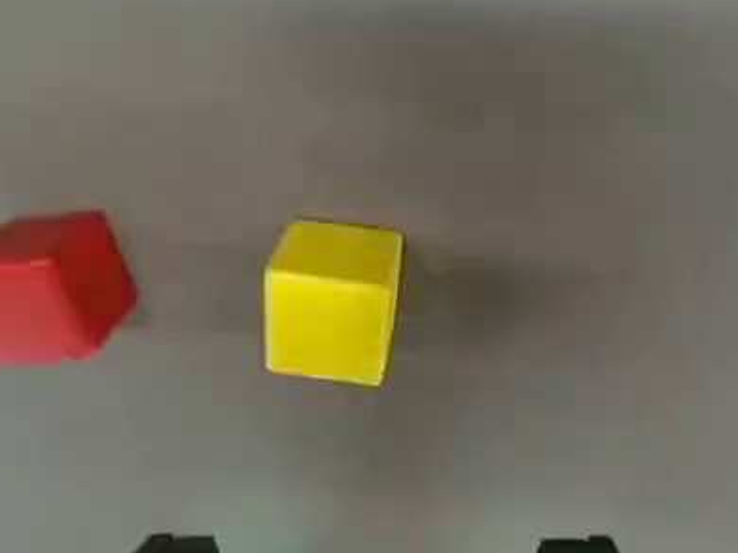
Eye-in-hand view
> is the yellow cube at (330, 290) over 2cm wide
yes
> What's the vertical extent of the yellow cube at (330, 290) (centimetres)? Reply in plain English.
I'd say 5.3cm.
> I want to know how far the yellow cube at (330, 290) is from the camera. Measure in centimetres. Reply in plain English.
That's 28.0cm.
